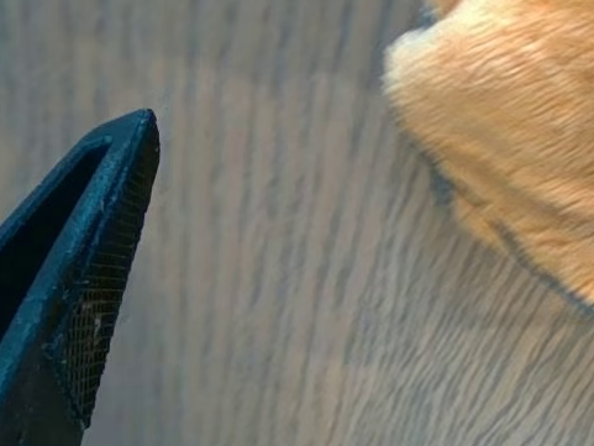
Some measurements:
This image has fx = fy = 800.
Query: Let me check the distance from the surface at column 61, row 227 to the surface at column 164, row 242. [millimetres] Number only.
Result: 158
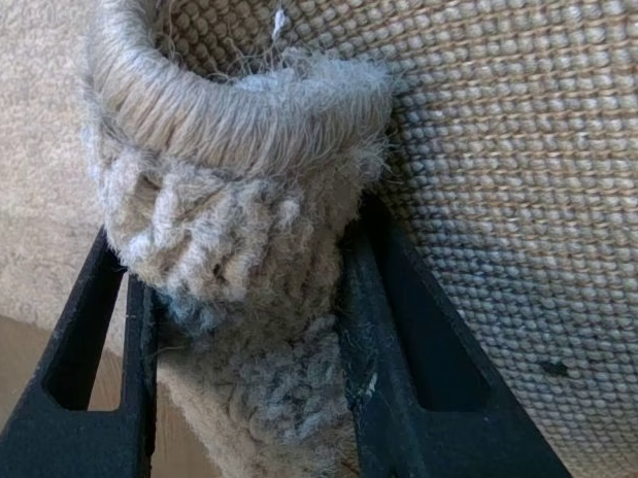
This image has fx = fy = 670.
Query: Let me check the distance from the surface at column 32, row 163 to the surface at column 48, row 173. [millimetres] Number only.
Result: 13
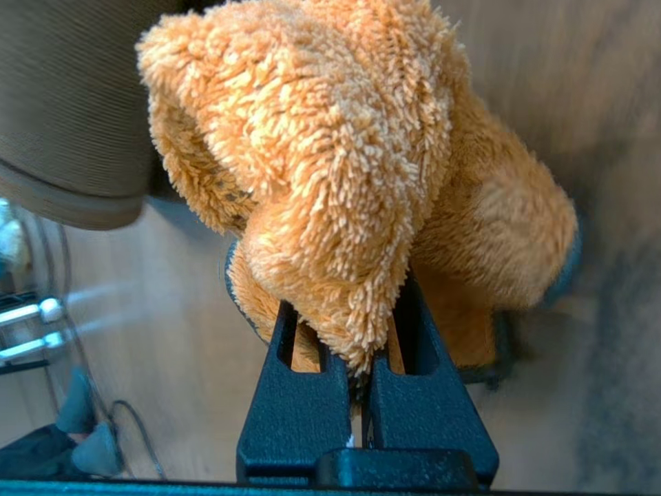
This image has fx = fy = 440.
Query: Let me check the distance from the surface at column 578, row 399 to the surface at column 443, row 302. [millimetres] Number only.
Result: 70
